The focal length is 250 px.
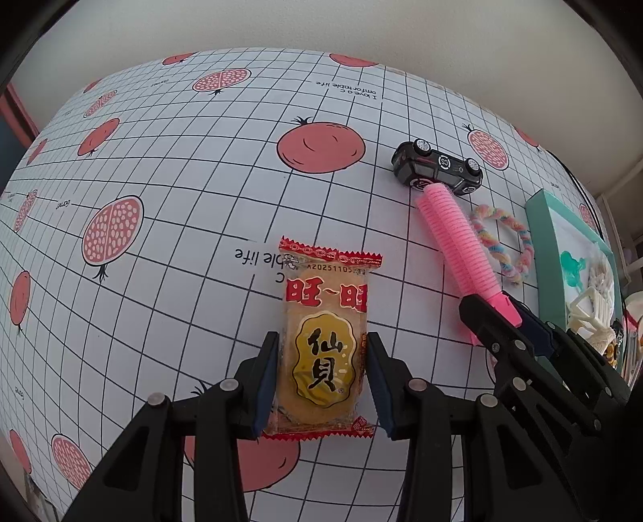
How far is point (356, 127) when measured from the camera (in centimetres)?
18.8

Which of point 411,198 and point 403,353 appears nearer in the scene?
point 403,353

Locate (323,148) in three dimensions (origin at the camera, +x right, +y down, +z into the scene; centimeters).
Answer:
(0.2, -10.0, 17.5)

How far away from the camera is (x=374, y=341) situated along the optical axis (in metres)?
0.107

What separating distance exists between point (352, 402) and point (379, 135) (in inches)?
8.03

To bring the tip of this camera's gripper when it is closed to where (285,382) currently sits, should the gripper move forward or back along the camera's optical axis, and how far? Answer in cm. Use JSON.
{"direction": "back", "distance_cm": 3.1}

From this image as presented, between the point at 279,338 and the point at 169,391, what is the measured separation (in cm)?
8.0

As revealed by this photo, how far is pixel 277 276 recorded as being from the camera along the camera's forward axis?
0.141 metres

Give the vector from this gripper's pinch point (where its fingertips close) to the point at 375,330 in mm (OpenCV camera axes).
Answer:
(31, -4, 5)

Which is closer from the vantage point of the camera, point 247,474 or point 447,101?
point 247,474

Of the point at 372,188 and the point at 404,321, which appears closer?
the point at 404,321

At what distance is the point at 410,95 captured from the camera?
8.69 inches

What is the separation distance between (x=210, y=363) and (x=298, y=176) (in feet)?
0.441

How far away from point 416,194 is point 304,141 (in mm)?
97

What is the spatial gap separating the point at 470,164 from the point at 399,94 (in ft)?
0.493

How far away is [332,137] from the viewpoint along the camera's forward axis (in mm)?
180

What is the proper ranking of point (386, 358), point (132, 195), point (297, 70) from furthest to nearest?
1. point (297, 70)
2. point (132, 195)
3. point (386, 358)

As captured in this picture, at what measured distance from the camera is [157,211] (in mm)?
148

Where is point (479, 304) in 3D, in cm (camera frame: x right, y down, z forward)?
(8.7, 1.5, 11.5)

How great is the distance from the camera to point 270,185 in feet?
0.526

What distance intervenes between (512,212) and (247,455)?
28.7 centimetres

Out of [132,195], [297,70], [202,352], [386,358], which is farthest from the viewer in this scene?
[297,70]

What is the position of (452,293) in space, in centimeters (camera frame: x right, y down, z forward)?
(8.7, 1.2, 14.7)

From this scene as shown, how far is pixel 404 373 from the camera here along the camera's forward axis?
85mm

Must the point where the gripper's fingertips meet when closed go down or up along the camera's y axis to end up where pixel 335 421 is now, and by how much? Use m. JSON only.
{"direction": "down", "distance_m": 0.031}

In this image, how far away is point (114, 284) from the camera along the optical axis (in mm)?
128

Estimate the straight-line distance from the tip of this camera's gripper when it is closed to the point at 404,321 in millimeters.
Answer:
51
